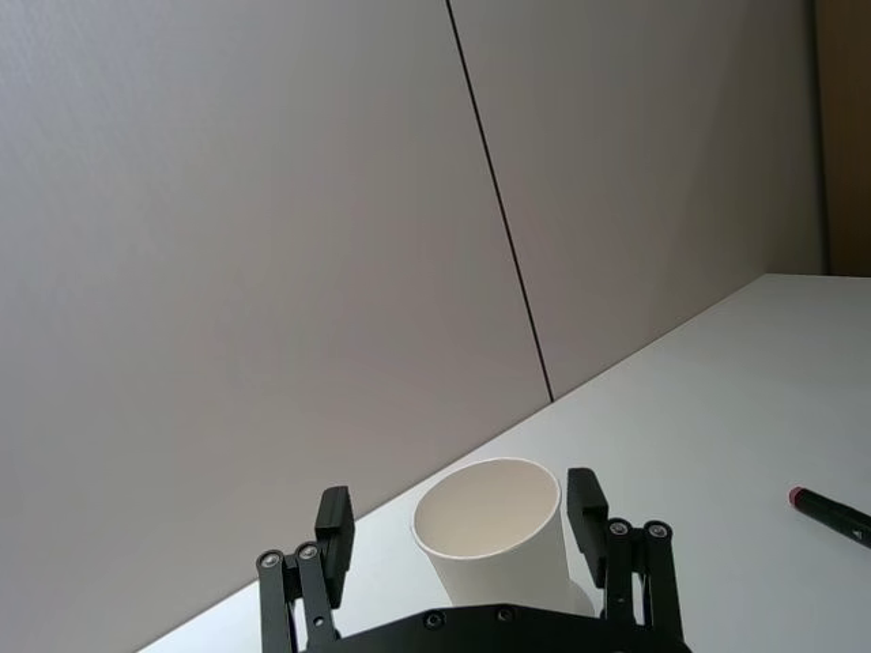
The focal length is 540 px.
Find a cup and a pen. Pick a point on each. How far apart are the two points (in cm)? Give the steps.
Cup: pixel (485, 524), depth ≈ 34.9 cm
Pen: pixel (841, 517), depth ≈ 34.3 cm
Offset across the image ≈ 23.0 cm
Depth offset = 34.9 - 34.3 = 0.6 cm
Total distance = sqrt(offset across the image^2 + depth offset^2) = sqrt(23.0^2 + 0.6^2) = 23.0 cm
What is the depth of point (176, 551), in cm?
45.1
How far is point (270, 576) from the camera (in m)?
0.154
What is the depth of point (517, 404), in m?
0.604
